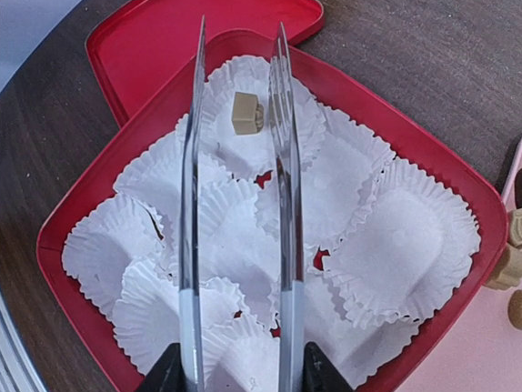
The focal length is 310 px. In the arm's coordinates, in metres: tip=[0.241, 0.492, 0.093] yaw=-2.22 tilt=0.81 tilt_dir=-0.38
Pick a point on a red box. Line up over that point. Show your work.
Red box: at (80, 207)
Spot straight below the gripper: (275, 336)
Offset right in the image ≈ -0.111 m
Offset up in the image ≈ 0.072 m
Image right, in the arm's axes = (cos(yaw), sin(yaw)) = (cos(-2.22), sin(-2.22)) = (-0.605, -0.797)
Image up, in the arm's axes = (-sin(yaw), cos(yaw)) = (0.797, -0.605)
Move = offset right × image right + offset up × image up = -0.111 × (-0.605, -0.797) + 0.072 × (0.797, -0.605) = (0.125, 0.045) m
Goal = tip + move = (0.241, 0.492) + (0.125, 0.045) = (0.366, 0.537) m
Distance to move = √(0.125² + 0.045²) = 0.133 m
Already lined up (within 0.02 m)? 0.133 ≥ 0.02, so no
